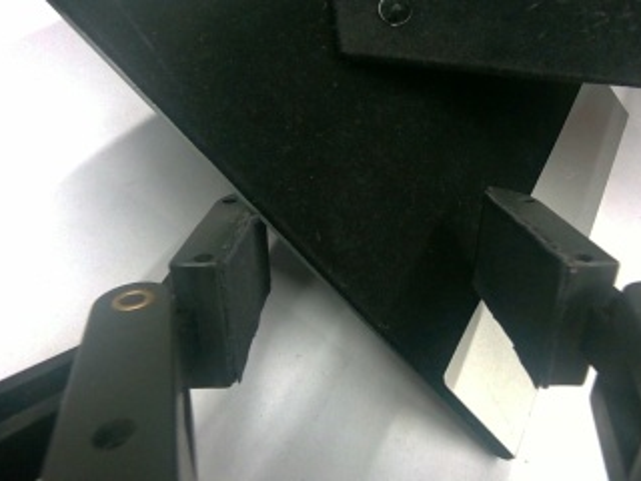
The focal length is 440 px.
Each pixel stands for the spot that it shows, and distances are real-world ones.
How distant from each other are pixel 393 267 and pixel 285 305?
0.107 feet

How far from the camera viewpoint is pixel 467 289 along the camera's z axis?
97 millimetres

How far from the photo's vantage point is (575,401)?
11.4 centimetres

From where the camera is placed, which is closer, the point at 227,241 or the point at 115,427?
the point at 115,427

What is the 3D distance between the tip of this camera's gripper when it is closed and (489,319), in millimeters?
44

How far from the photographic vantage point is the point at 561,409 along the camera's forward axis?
0.369 feet

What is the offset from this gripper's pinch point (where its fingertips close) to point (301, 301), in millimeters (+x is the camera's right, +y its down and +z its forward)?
(-16, 20, 3)

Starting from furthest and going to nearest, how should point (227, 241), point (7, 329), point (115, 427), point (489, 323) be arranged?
point (489, 323)
point (7, 329)
point (227, 241)
point (115, 427)

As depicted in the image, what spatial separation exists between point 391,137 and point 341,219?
23mm

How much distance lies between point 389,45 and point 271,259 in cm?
5.7

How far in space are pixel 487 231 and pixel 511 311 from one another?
0.02 meters

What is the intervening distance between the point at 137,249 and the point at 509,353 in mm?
101

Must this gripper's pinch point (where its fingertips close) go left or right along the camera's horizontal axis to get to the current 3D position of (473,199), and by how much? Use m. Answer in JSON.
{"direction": "right", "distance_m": 0.025}

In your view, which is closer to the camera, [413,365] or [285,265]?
[413,365]

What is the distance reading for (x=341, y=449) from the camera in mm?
96

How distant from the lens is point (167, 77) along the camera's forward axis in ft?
0.25

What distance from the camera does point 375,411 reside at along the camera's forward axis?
3.99 inches

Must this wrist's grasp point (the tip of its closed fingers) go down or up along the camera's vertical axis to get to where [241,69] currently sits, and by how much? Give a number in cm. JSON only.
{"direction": "up", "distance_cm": 2.7}

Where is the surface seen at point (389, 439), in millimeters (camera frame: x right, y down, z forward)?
(16, 46, 99)

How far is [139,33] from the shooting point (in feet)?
0.24

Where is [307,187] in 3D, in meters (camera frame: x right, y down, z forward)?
(-0.002, -0.010, 0.084)

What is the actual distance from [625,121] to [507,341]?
0.14 meters

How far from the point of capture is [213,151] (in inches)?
3.02

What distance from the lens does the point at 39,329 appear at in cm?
9.4

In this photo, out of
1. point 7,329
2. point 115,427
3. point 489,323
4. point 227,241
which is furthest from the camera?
point 489,323

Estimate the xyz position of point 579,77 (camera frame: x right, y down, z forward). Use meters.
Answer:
(0.063, -0.040, 0.101)

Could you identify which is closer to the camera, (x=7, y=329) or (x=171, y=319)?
(x=171, y=319)
